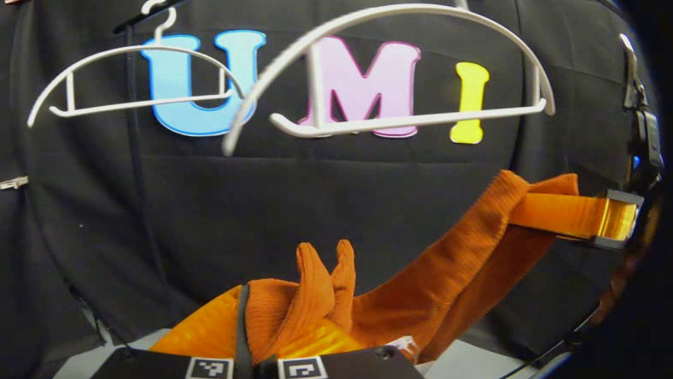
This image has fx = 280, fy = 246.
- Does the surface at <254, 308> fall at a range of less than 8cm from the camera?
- Nope.
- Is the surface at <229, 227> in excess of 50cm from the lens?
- Yep.
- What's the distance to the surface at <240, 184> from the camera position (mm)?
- Approximately 673mm.
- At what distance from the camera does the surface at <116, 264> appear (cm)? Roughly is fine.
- Approximately 72cm.
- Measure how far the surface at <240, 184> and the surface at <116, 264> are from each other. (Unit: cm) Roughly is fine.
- Approximately 63cm.
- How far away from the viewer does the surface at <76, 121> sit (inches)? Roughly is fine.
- Approximately 19in.
